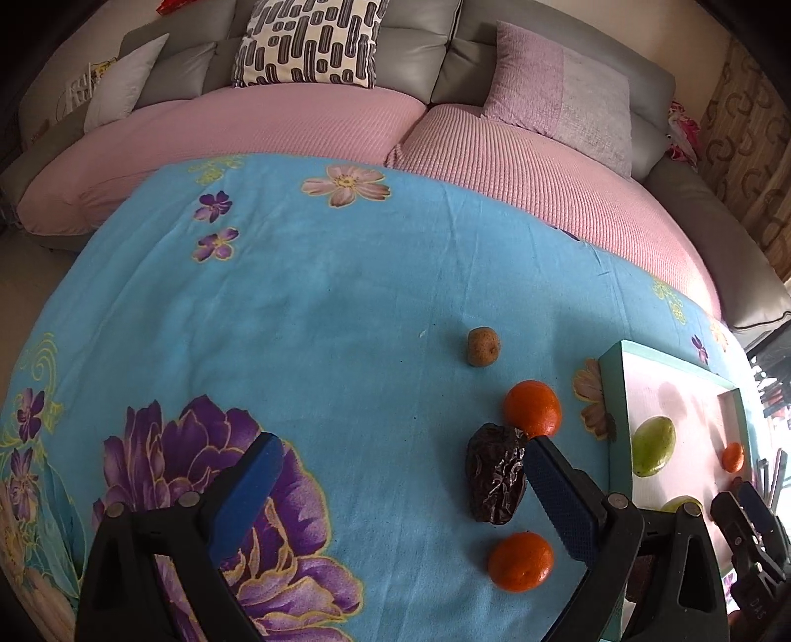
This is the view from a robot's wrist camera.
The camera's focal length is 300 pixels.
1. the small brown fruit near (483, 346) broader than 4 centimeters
No.
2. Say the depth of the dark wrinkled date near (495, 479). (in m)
It's roughly 0.140 meters from the lens.
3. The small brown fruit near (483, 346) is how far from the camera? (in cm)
I'd say 18.8 centimeters.
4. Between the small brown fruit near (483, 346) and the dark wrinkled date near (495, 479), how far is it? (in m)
Estimated: 0.083 meters.
